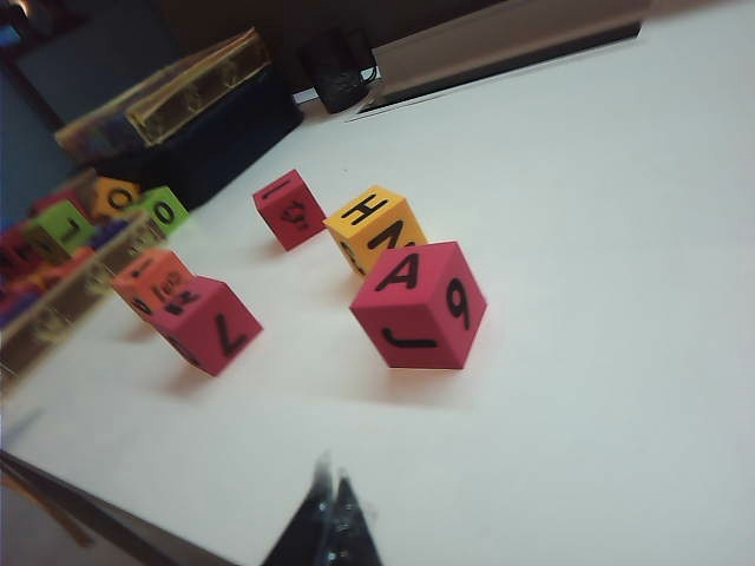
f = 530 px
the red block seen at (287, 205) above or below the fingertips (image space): above
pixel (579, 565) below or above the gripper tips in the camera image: below
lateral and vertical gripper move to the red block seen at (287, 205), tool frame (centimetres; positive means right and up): (-8.9, -11.7)
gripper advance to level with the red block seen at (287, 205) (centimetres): 39.4
